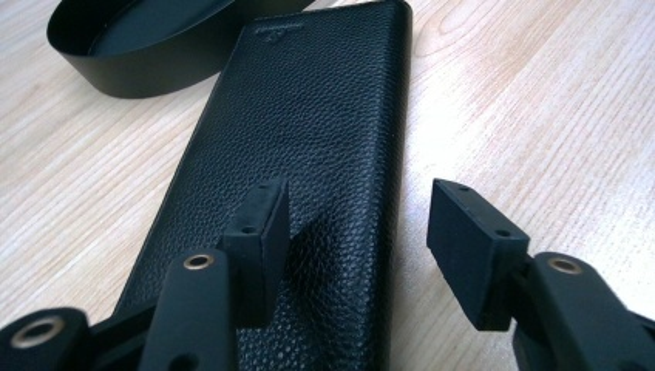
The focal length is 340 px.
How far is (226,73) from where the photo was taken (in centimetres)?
17.2

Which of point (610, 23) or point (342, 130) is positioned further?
point (610, 23)

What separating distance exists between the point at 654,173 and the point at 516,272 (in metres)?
0.092

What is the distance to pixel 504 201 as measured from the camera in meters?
0.122

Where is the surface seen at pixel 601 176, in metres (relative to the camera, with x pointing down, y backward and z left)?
(-0.003, -0.119, -0.098)

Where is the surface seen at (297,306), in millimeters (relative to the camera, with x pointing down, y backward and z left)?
(32, -88, 8)

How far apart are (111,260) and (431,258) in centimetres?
13.4

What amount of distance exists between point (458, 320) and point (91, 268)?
5.89 inches

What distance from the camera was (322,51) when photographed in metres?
0.161

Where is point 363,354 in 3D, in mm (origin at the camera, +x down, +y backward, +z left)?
(40, -79, -8)

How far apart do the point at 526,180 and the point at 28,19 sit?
43.3 centimetres

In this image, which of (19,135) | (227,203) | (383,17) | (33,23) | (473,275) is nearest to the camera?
(473,275)

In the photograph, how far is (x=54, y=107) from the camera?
0.728 ft

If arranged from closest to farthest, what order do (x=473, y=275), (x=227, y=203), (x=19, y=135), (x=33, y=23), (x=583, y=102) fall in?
(x=473, y=275) < (x=227, y=203) < (x=583, y=102) < (x=19, y=135) < (x=33, y=23)

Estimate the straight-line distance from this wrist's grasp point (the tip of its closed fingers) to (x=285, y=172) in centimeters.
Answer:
2.8

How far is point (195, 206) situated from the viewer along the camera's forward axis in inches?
4.74

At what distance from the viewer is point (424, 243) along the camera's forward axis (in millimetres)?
120

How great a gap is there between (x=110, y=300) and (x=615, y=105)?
0.714 ft

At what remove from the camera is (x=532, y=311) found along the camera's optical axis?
61mm

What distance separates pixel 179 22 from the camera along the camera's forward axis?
247 millimetres

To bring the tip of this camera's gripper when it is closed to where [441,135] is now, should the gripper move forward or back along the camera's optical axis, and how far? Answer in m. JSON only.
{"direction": "forward", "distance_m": 0.030}

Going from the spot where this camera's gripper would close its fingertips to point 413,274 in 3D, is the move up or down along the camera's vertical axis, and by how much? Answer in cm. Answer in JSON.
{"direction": "down", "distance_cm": 2.3}

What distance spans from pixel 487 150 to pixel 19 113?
291 mm

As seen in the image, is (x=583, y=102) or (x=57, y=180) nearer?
(x=583, y=102)

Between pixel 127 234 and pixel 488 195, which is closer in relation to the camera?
pixel 488 195

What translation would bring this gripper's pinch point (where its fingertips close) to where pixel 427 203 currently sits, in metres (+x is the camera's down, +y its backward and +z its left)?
(-0.001, -0.015, -0.028)

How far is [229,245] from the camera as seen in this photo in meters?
0.068
